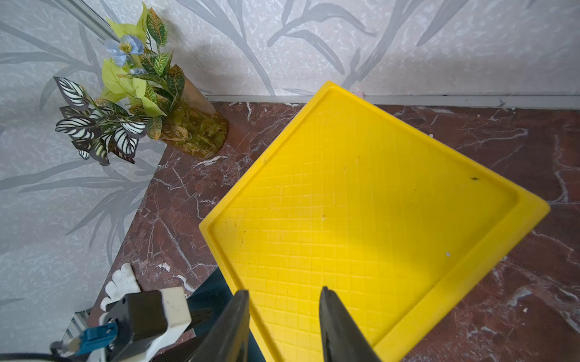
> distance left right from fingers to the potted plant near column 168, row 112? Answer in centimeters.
24 centimeters to the left
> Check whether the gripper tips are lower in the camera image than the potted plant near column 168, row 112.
Yes
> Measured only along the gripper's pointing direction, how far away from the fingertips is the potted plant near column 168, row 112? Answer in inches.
Approx. 15 inches
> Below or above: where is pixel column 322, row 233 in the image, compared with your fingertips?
Above
